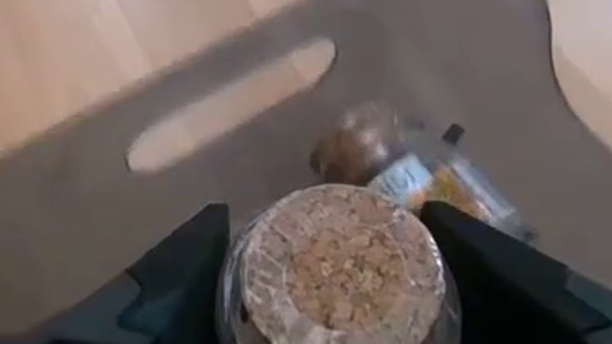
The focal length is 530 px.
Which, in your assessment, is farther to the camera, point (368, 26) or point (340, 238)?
point (368, 26)

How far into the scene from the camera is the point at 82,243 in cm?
17.5

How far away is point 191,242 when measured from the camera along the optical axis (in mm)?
84

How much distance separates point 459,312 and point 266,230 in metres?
0.035

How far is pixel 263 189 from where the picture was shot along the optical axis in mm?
188

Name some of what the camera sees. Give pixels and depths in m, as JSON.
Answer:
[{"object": "cork", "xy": [345, 279], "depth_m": 0.077}, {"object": "slotted handle wall", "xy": [229, 106], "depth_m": 0.202}]

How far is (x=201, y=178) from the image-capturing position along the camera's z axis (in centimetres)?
18.9

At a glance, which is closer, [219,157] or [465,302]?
[465,302]

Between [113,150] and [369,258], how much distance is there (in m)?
0.142

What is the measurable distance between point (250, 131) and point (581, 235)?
120mm

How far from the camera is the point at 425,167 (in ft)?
0.465

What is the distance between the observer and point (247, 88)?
20.6 centimetres

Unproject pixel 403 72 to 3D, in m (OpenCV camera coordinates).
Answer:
(0.039, -0.040, 0.210)

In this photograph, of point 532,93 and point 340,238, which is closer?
point 340,238

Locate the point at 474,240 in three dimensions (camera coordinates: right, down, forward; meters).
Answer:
(0.026, 0.011, 0.086)

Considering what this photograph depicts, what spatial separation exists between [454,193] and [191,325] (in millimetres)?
85

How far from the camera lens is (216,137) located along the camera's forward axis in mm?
196

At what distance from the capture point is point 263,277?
7.7 cm
